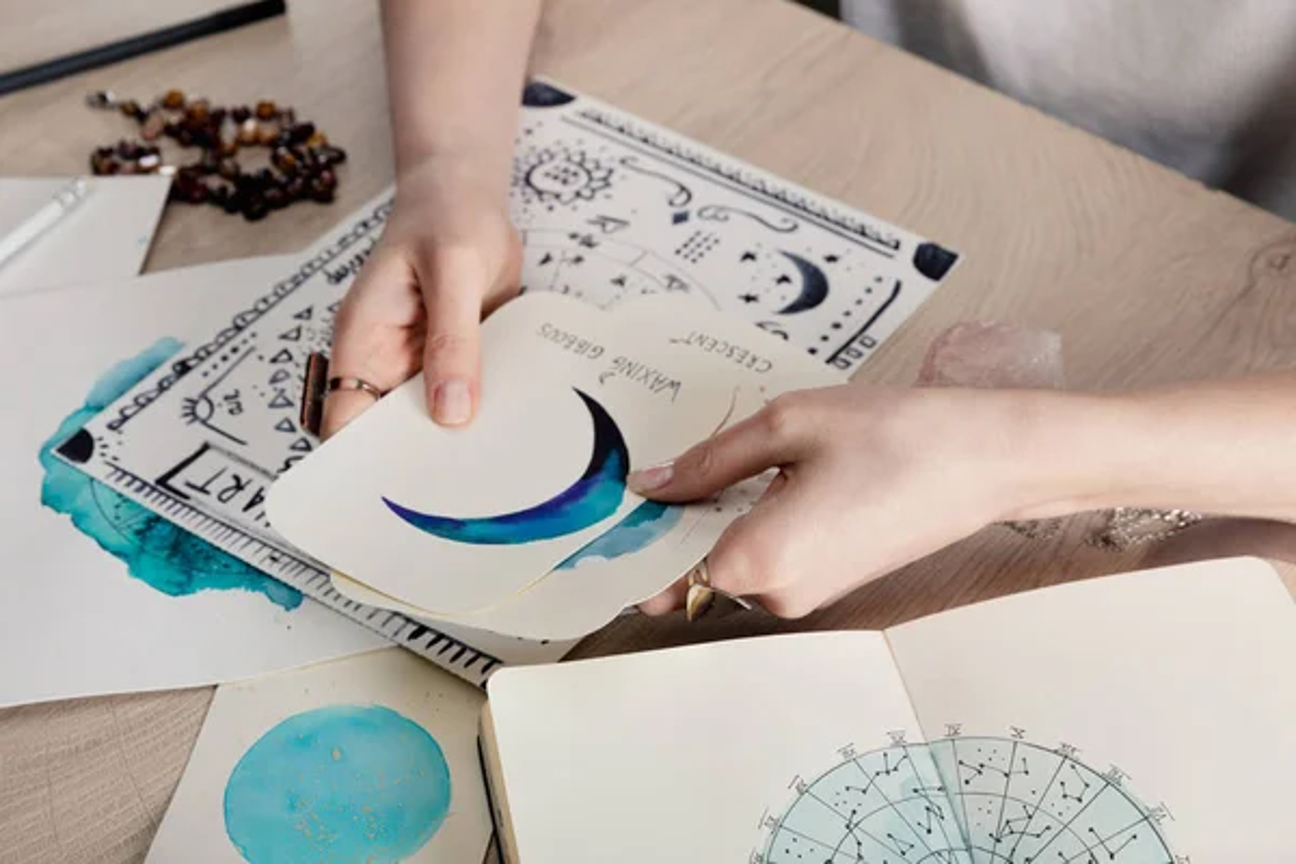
Input: i need the depth for the point at (7, 389)
1. 15 inches 2. 7 inches 3. 32 inches 4. 3 inches
Output: 3
Input: the depth at the white card seen at (649, 523)?
1. 28 inches 2. 44 inches
Output: 1
Input: distance the point at (359, 383) and the white card seen at (649, 523)
1. 22 inches 2. 5 inches 3. 11 inches
Output: 2
Input: Please determine how far apart the point at (1107, 467) and the point at (1275, 132) are.
1. 13 inches 2. 6 inches 3. 9 inches
Output: 1
Input: Depth reading at the point at (359, 383)?
1. 30 inches 2. 56 inches
Output: 1
